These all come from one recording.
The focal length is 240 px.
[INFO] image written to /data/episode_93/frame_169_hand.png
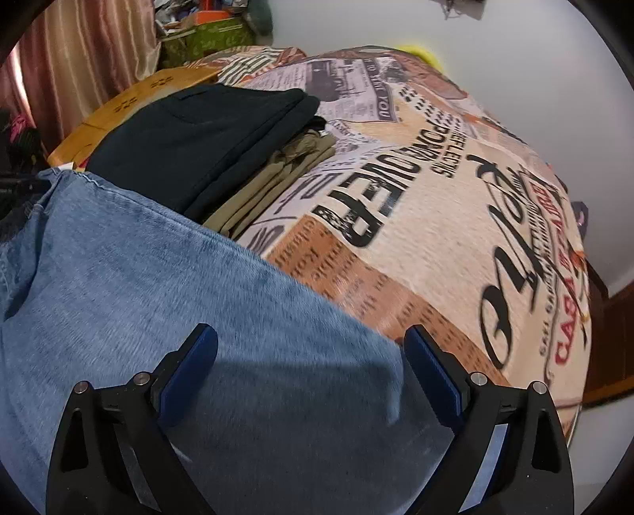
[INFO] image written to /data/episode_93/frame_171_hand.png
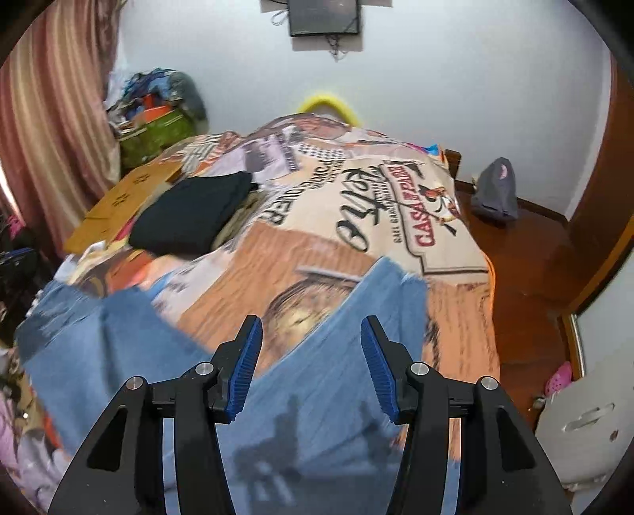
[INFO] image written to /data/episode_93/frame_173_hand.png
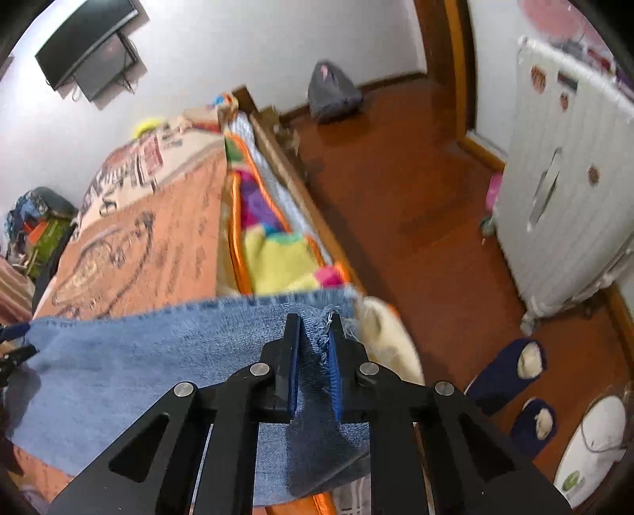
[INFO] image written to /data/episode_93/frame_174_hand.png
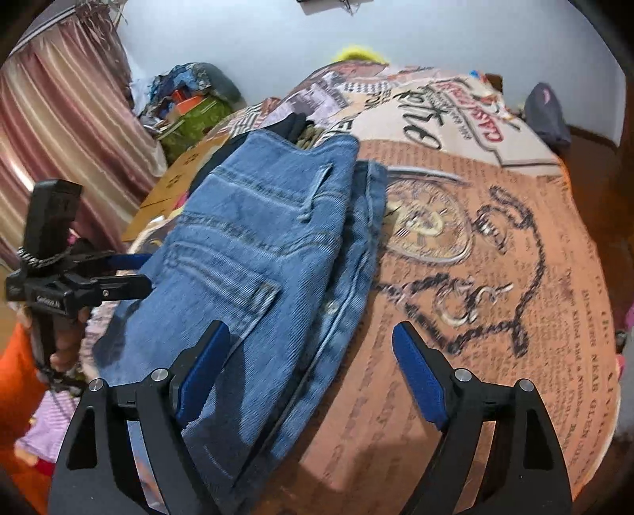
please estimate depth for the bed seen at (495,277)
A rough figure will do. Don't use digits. Seventeen centimetres.
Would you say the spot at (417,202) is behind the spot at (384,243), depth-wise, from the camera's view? Yes.
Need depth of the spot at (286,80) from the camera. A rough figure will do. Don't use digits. One hundred thirty-three centimetres.
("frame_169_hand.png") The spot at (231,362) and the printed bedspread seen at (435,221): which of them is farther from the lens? The printed bedspread seen at (435,221).
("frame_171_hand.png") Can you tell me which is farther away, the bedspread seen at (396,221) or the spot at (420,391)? The bedspread seen at (396,221).
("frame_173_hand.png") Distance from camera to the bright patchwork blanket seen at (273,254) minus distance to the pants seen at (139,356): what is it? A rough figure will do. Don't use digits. Twelve centimetres.
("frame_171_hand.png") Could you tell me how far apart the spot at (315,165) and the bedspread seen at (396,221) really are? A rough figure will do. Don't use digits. Thirty-one centimetres.
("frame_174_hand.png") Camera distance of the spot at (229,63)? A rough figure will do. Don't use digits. One hundred twenty-four centimetres.
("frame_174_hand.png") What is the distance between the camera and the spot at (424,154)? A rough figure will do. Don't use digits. Twenty-eight centimetres.
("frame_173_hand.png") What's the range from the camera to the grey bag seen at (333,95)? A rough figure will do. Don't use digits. One hundred nineteen centimetres.
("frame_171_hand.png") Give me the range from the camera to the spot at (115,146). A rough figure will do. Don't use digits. One hundred twenty-two centimetres.
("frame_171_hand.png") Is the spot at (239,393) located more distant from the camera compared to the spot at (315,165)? No.
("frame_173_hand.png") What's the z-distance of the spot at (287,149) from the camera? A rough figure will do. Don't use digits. Eighty-seven centimetres.
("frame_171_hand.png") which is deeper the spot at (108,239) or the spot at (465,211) The spot at (465,211).
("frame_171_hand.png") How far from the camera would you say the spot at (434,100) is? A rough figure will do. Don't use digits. One hundred eight centimetres.
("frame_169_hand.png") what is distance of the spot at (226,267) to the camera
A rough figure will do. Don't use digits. Twelve centimetres.
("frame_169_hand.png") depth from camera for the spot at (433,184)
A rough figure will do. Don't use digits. Seventeen centimetres.
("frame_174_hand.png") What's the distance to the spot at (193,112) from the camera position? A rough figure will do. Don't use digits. One hundred thirty centimetres.
